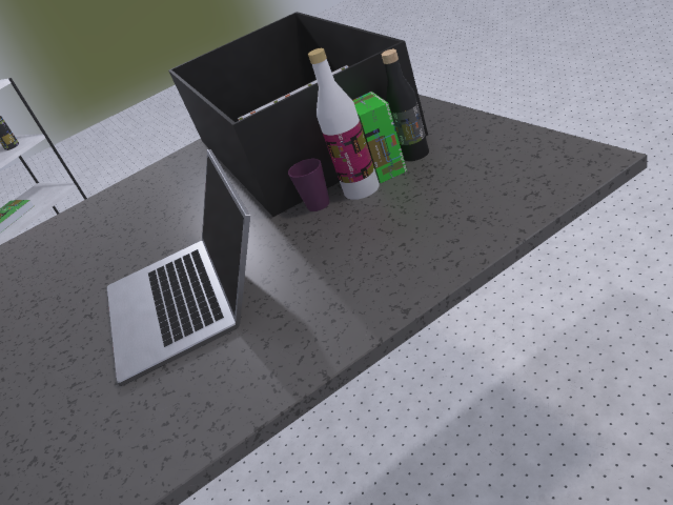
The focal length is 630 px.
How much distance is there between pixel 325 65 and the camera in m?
1.146

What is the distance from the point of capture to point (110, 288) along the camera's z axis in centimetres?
127.3

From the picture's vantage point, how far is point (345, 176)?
1.253 meters

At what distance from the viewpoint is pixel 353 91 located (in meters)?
1.287

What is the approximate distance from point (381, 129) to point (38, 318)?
0.803 m

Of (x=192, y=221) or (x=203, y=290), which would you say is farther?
(x=192, y=221)

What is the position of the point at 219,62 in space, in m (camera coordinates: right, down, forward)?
(-0.325, -0.526, 1.733)

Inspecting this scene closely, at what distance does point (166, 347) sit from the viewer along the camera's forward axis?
41.65 inches

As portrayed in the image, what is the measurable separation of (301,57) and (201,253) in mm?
812

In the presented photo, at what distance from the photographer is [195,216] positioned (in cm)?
144.5

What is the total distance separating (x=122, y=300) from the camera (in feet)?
4.015

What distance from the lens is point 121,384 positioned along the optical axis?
3.372 feet

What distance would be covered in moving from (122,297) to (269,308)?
1.131ft

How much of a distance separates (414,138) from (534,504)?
980 mm

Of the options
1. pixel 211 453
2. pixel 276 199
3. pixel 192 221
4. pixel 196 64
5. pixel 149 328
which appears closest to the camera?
pixel 211 453

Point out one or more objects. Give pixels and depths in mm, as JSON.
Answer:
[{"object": "box", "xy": [380, 136], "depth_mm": 1250}, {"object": "laptop", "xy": [184, 288], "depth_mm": 1186}, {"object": "bottle", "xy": [343, 133], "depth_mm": 1194}, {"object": "cup", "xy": [310, 183], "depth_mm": 1246}]

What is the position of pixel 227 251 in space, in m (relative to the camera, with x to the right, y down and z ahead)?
(-0.190, -0.001, 1.090)

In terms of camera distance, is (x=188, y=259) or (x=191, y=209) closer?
(x=188, y=259)
